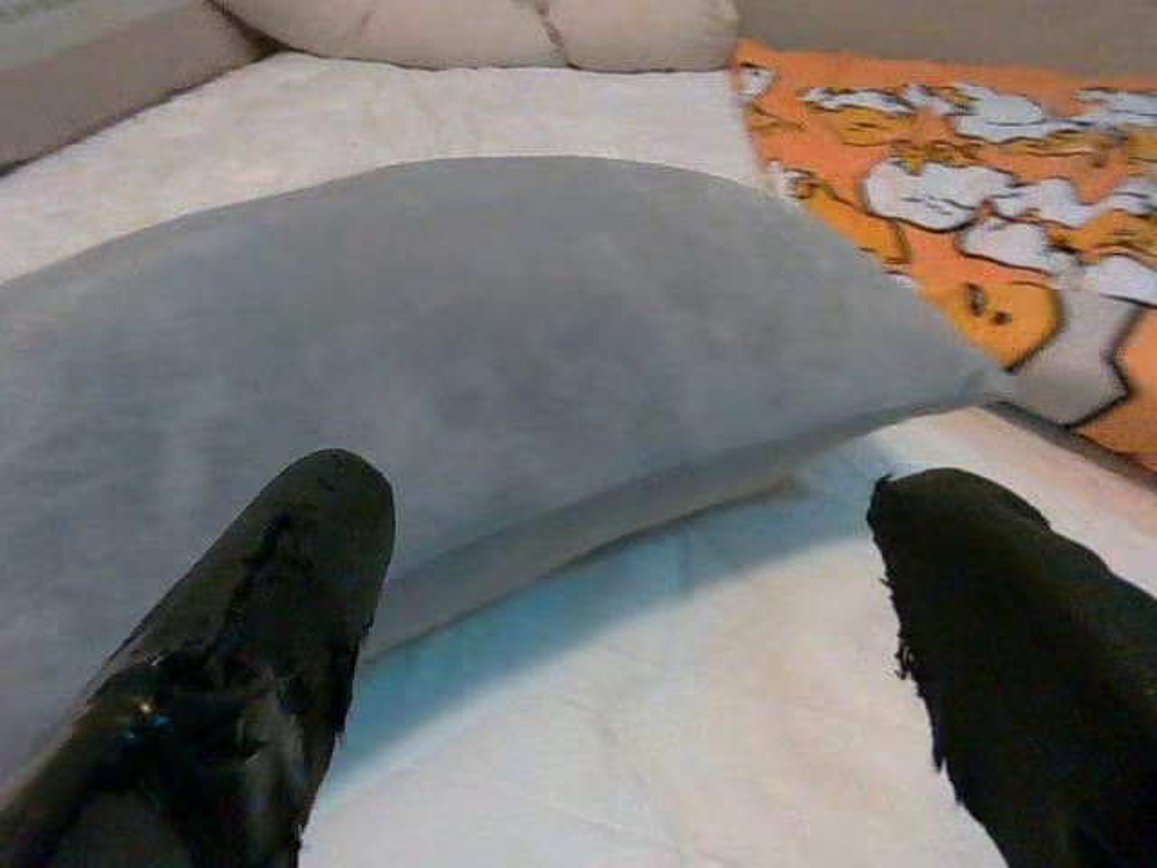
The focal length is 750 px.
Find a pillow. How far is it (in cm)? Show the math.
Position in the image: (592, 35)
Edge pixels: (272, 35), (736, 35)
Size in the image = 736 - 272 = 464 px
Real size ≈ 63.8 cm
Depth = focal length * real size / size in the image = 750 * 63.8 / 464 = 103.1 cm
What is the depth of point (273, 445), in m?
0.202
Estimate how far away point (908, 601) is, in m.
0.093
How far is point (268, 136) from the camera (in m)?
0.778
